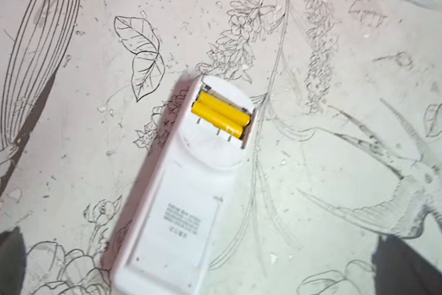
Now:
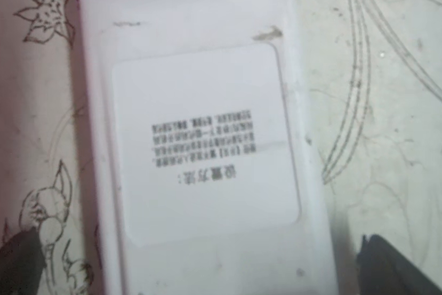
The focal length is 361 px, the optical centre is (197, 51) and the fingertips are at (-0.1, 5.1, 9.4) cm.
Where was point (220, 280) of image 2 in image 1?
[164, 271]
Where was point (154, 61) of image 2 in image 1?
[180, 182]
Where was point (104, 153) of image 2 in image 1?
[149, 202]
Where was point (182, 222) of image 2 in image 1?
[162, 242]
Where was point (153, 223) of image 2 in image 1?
[153, 236]
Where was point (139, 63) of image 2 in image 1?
[174, 180]
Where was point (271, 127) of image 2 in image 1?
[204, 230]
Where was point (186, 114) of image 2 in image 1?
[181, 207]
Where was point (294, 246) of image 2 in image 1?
[191, 275]
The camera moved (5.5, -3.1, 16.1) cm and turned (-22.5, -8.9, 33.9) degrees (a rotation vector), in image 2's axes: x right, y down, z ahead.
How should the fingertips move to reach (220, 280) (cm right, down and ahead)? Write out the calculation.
Same point in image 1: (164, 271)
Lens distortion: small
With the camera's turn undone = (164, 271) rotated by (22.5, 8.9, -33.9) degrees = (294, 85)
Shift in y = 85 − 280 = -195 px
Pixels from centre = 85 − 51 = 34 px
Depth = (focal length × move down − pixels from centre × move ahead) ÷ shift = (361 × (-3.1) − 34 × 16.1) ÷ (-195) = (-1119.1 − 547.4) ÷ (-195) = -1666.5 ÷ (-195) = 8.5 cm
Right of the camera ≈ 0.6 cm
Down from the camera ≈ 5.1 cm
From the fingertips = (right, down, depth) − fingertips = (0.6, 5.1, 8.5) − (-0.1, 5.1, 9.4) = (0.7, 0.0, -0.9) cm
Between the fingers? yes
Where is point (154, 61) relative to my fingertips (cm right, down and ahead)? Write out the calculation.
Same point in image 1: (180, 182)
Lens distortion: small, but non-square pixels can throw off triangulation
Depth by eye ≈ 8.7 cm
Right of the camera = (x − centre x) × depth ÷ focal length = (154 − 197) × 8.7 ÷ 361 = -1.0 cm
Down from the camera = (y − centre y) × depth ÷ focal length = (61 − 51) × 8.7 ÷ 361 = 0.2 cm
From the fingertips = (right, down, depth) − fingertips = (-1.0, 0.2, 8.7) − (-0.1, 5.1, 9.4) = (-0.9, -4.9, -0.7) cm
Between the fingers? no
